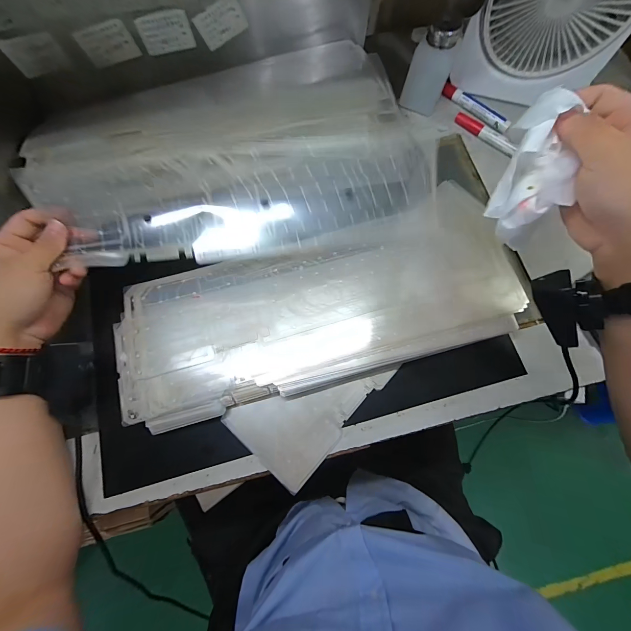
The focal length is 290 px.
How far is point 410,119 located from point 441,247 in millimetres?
246

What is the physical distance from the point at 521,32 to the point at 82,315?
66.1 centimetres

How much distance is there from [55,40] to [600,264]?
618 mm

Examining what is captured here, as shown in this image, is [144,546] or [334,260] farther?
[144,546]

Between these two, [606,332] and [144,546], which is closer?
[606,332]

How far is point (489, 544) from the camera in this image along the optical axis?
45.5 cm

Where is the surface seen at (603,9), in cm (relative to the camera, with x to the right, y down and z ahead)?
(34.6, -36.7, 34.8)

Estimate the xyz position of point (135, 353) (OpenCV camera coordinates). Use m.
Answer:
(-0.195, 0.041, 0.313)

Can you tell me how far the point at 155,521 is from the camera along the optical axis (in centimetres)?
87.5

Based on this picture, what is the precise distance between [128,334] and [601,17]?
2.214ft

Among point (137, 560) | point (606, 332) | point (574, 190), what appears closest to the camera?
point (574, 190)

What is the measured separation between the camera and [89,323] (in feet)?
1.128

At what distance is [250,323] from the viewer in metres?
0.319

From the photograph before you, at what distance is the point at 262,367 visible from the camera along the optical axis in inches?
12.08

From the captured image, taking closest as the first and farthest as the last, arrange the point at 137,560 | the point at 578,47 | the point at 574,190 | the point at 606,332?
the point at 574,190
the point at 606,332
the point at 578,47
the point at 137,560

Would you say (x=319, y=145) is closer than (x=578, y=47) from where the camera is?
Yes

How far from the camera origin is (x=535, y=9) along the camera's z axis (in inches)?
14.29

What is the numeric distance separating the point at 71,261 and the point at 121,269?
60 mm

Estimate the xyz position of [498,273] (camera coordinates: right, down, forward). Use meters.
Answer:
(0.215, -0.049, 0.341)

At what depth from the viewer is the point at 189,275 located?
13.49 inches

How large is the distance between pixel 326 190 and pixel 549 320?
0.257 m

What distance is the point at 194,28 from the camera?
1.190 feet

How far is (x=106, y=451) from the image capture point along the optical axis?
314mm
